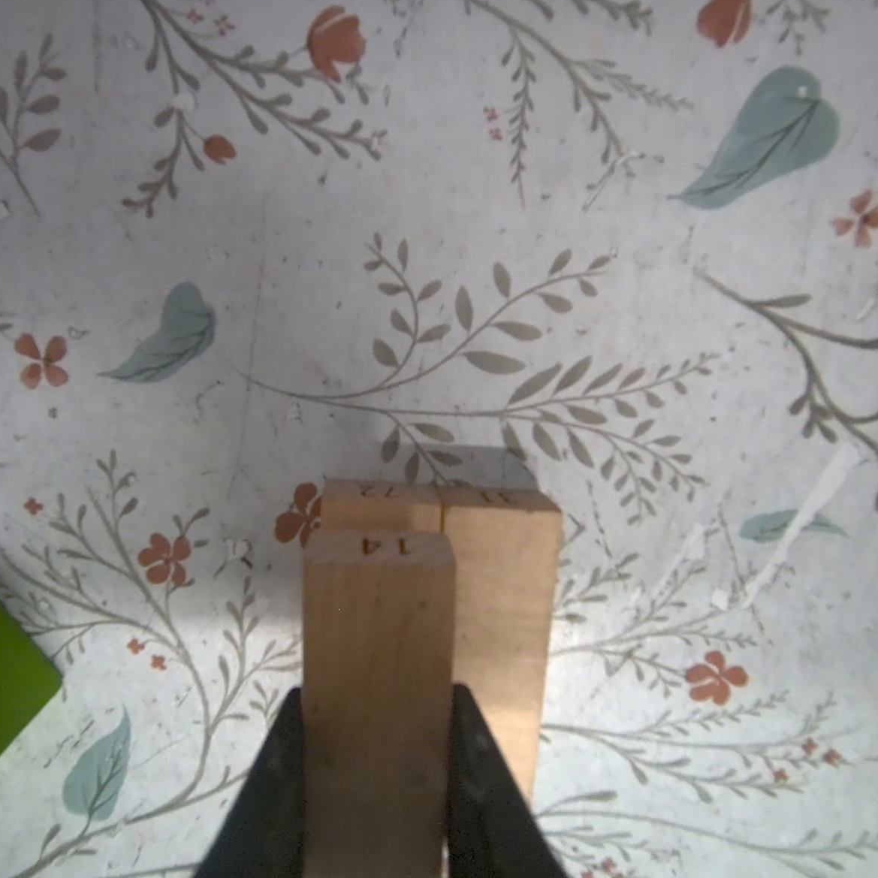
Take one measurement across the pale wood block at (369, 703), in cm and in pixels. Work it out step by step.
Actual size ≈ 2.4 cm
Edges: (302, 701), (451, 706)
Size in pixels = √((451 − 302)² + (706 − 701)²) = 149 px
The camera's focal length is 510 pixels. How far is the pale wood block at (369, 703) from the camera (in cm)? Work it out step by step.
Depth = focal length × actual size / size in pixels = 510 × 2.4 / 149 = 8.2 cm
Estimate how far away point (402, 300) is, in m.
0.110
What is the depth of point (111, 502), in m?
0.118
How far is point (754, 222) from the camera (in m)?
0.107
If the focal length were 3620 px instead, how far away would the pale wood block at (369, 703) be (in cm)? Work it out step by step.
Depth = focal length × actual size / size in pixels = 3620 × 2.4 / 149 = 58.3 cm
